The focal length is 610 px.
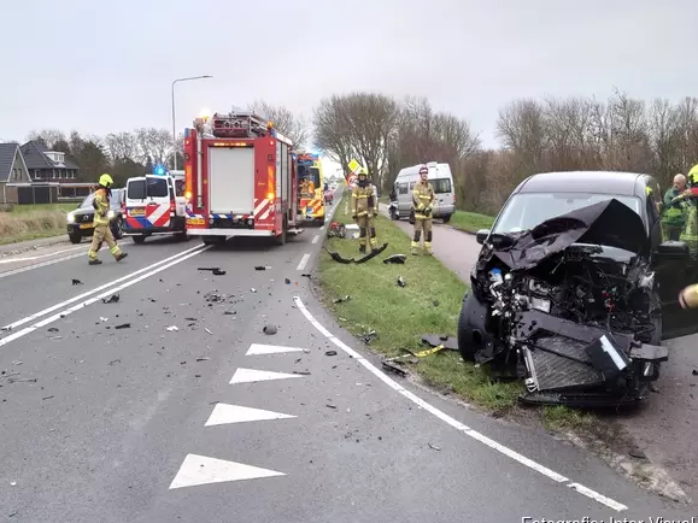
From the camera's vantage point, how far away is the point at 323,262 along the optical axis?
1438cm

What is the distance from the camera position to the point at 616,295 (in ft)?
16.5

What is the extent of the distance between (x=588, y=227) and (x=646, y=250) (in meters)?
0.79

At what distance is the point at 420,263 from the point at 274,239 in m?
6.33

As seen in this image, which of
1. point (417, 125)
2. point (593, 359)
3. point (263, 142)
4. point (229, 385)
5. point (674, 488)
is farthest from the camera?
point (417, 125)

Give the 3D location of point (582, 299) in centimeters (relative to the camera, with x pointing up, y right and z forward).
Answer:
(-30, 188, 505)

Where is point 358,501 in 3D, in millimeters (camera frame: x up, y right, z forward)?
(-1364, 53, 3508)

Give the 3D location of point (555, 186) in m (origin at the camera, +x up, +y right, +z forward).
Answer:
(0.82, 2.22, 6.75)

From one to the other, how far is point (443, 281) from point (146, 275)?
5.86 meters

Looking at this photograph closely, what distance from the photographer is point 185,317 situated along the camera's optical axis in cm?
835

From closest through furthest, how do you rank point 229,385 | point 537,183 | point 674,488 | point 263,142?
point 674,488, point 229,385, point 537,183, point 263,142

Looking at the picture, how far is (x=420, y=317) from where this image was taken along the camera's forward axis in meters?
8.06

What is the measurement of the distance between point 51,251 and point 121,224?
135 inches

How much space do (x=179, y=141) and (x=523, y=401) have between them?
189 feet

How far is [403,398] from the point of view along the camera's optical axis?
528 centimetres

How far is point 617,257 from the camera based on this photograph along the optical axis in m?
5.23

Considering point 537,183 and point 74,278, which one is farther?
point 74,278

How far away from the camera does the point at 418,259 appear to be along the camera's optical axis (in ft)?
47.6

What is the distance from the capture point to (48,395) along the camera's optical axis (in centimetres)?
518

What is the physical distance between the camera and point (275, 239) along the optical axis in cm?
1869

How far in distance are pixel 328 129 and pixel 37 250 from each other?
53.9 meters

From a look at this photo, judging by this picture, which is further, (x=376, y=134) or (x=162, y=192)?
(x=376, y=134)

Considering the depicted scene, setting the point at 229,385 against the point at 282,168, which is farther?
the point at 282,168
